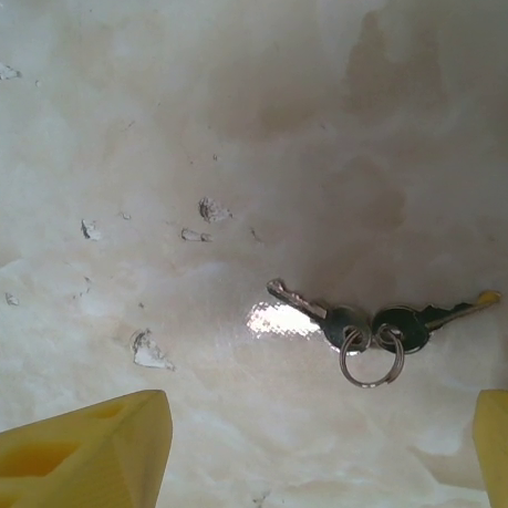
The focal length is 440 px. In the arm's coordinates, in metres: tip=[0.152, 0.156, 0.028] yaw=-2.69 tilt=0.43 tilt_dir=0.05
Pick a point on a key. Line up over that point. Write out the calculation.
Key: at (338, 320)
Going straight down, the gripper lands at: (353, 363)
Error right in the image ~ -0.004 m
Error up in the image ~ 0.012 m
Image right, in the arm's axes = (cos(yaw), sin(yaw)) = (cos(-2.69), sin(-2.69)) = (-0.900, -0.436)
Image up, in the arm's axes = (-sin(yaw), cos(yaw)) = (0.436, -0.900)
Move = error right * image right + error up * image up = -0.004 * (-0.900, -0.436) + 0.012 * (0.436, -0.900) = (0.009, -0.009) m
Target = tip + move = (0.152, 0.156) + (0.009, -0.009) = (0.161, 0.147) m
Distance to move = sqrt(0.009**2 + (-0.009)**2) = 0.013 m
Lined up to begin with (within 0.02 m)? 0.013 < 0.02, so yes
